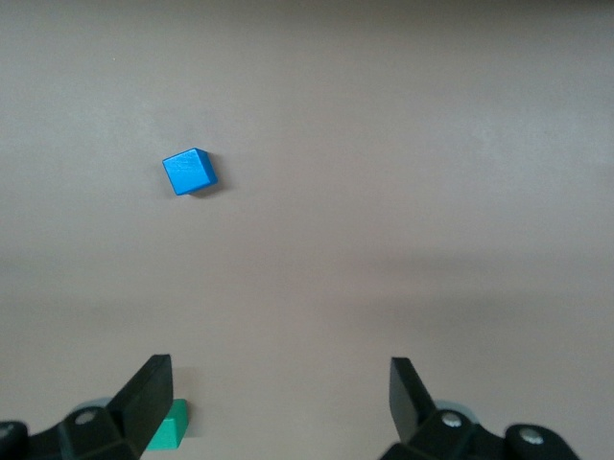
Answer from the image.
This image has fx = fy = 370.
In the image, should the cube near (167, 438) move up or down to reach the blue block near (188, 168)?
up

Is the blue block near (188, 168) too wide for a parallel gripper with a 9.9 centimetres stroke? Reply YES or NO.
NO

Does the blue block near (188, 168) need moving right or left to be centred horizontally in the frame?
right

Assuming the camera doesn't move, which way should the cube near (167, 438) be pushed sideways so it sits in the horizontal centre of the image?
right

